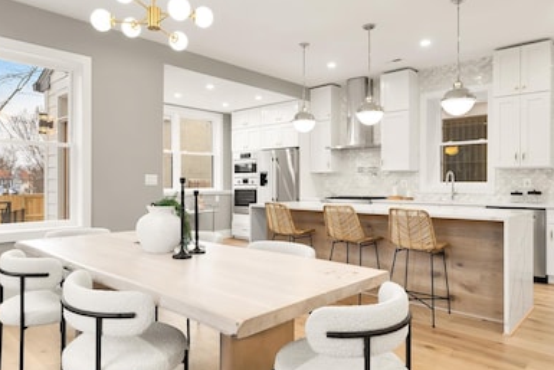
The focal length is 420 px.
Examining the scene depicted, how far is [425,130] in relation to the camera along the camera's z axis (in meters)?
6.31

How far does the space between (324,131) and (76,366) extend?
5.86 meters

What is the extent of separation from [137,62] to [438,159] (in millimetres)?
4319

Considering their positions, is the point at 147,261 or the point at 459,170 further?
the point at 459,170

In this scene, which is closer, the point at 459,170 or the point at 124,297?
the point at 124,297

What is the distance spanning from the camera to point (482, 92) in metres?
5.79

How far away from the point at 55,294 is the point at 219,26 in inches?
123

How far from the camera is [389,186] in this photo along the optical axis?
6.62m

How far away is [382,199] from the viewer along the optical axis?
645 centimetres

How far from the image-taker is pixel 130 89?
14.8 feet

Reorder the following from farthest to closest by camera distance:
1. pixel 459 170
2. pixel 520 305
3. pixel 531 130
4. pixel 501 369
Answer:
pixel 459 170 → pixel 531 130 → pixel 520 305 → pixel 501 369

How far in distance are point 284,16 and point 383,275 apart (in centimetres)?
313

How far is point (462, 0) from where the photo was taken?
3876 mm

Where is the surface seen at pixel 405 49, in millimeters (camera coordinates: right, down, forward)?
(1563, -1660, 5299)

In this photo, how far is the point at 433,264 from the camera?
3.68 metres

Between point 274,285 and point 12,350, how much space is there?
7.12 ft

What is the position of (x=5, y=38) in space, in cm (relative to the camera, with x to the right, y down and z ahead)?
(-239, -129, 362)

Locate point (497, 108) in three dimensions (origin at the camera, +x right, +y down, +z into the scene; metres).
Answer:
(2.68, -0.93, 5.33)

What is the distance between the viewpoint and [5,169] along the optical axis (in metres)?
3.89

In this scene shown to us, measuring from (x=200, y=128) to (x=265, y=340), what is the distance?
6744 mm

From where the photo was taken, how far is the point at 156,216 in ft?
7.63

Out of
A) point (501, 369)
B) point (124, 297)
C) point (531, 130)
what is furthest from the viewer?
point (531, 130)

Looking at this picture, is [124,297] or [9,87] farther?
[9,87]
